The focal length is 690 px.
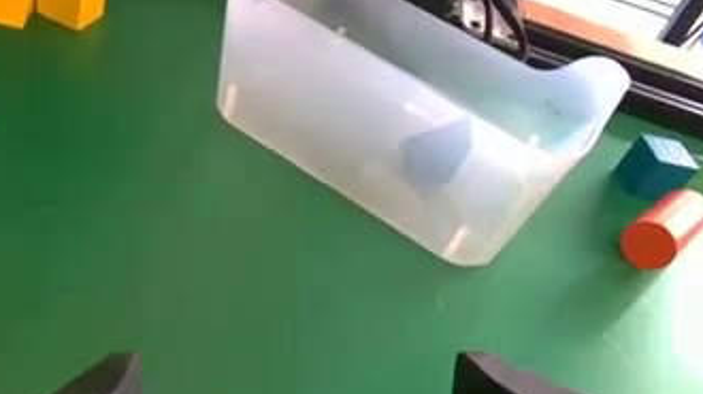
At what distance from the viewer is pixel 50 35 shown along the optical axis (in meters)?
0.406

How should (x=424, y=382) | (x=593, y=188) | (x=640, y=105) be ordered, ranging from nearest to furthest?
(x=424, y=382), (x=593, y=188), (x=640, y=105)

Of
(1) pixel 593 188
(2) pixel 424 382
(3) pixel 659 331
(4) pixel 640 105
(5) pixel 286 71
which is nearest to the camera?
(2) pixel 424 382

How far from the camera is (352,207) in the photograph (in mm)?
377

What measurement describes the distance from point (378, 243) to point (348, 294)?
0.045 m

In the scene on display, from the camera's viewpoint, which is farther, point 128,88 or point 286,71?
point 128,88

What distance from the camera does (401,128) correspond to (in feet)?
1.115

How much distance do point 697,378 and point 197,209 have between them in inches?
10.33

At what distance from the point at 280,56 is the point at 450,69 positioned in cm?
13.6

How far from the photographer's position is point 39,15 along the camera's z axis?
1.373 ft

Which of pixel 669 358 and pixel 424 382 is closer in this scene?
pixel 424 382

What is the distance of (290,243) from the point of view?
33.9 cm

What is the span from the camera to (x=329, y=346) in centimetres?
29.9

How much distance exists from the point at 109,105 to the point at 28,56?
0.197ft

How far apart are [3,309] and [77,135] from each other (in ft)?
0.396

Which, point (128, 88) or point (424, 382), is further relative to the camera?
point (128, 88)

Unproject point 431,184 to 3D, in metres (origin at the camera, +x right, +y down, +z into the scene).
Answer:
(0.037, -0.005, 0.348)

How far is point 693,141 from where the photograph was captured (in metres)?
0.589

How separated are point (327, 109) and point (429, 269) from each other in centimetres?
9.5

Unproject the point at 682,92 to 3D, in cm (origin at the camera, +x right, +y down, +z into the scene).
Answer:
(26.6, -8.3, 62.7)

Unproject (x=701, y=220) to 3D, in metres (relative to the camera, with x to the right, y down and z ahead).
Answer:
(0.201, 0.015, 0.441)

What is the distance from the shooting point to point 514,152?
0.319 m

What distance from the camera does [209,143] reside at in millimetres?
378
